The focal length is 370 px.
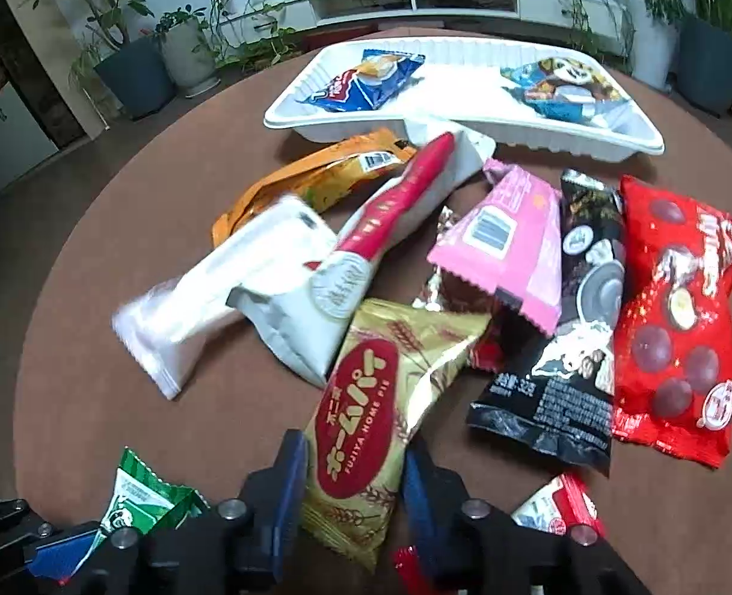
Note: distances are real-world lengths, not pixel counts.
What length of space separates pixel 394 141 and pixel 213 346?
0.138 metres

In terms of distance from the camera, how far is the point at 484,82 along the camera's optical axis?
26.8 cm

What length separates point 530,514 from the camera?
0.088 m

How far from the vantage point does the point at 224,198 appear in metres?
0.221

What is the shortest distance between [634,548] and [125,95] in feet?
8.493

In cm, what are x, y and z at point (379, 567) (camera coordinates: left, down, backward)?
(-0.5, 8.5, -9.4)

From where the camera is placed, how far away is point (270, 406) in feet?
0.433

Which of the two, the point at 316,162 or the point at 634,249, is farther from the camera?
the point at 316,162

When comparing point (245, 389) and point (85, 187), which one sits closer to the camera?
point (245, 389)

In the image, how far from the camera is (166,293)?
149mm

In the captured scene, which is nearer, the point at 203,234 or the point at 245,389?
the point at 245,389

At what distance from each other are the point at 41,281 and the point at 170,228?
1596mm

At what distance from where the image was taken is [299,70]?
350 mm

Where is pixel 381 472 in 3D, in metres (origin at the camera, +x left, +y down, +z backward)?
(-0.004, 0.046, -0.091)

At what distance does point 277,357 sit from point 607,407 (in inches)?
4.80

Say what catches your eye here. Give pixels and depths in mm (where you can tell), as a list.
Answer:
- red chocolate bag [675, 326]
- round brown bench [109, 304]: 191 mm
- black packet [572, 322]: 102 mm
- gold pie packet [374, 400]: 97 mm
- white divided tray [459, 110]

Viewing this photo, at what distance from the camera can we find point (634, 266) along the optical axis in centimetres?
11.3

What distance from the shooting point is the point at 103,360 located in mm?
164
